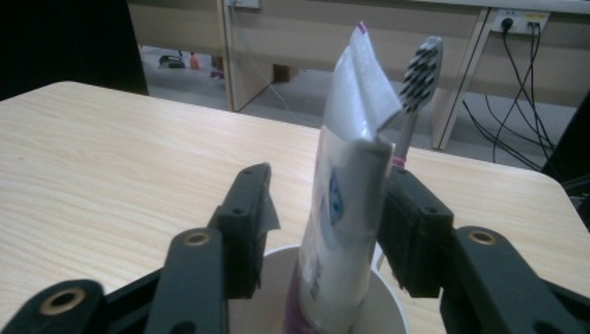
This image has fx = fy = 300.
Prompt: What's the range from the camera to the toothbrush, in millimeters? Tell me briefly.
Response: Around 120 mm.

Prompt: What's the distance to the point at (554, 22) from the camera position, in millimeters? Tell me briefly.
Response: Approximately 1127 mm.

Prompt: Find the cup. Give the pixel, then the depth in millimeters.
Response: (278, 258), 143 mm

